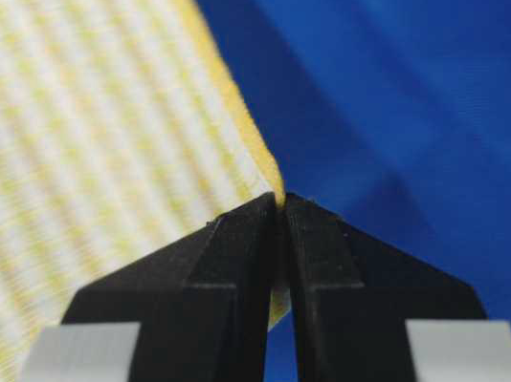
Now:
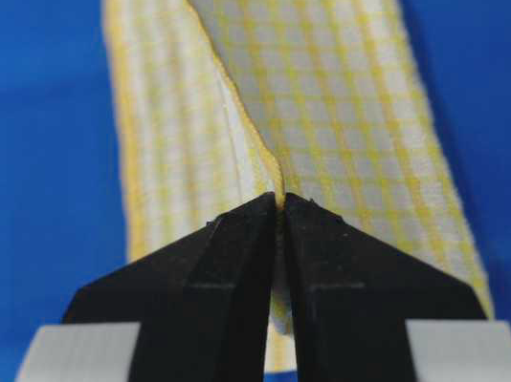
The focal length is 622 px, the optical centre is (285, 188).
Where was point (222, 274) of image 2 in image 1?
on the gripper
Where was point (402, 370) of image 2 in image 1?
on the gripper
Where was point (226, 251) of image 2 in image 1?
on the gripper
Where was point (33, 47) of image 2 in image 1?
out of view
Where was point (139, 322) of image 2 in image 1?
on the gripper
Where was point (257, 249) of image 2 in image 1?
on the gripper
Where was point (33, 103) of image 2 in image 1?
out of view
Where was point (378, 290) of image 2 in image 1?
on the gripper
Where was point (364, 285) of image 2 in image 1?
on the gripper
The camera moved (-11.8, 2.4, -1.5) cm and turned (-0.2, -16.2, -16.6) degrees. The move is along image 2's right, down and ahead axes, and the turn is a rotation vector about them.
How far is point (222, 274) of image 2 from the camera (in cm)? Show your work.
Same point in image 1: it moves with the camera, so can't triangulate
Estimated depth ≈ 9.4 cm
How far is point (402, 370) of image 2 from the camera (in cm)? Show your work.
Same point in image 1: it moves with the camera, so can't triangulate
Estimated depth ≈ 7.7 cm
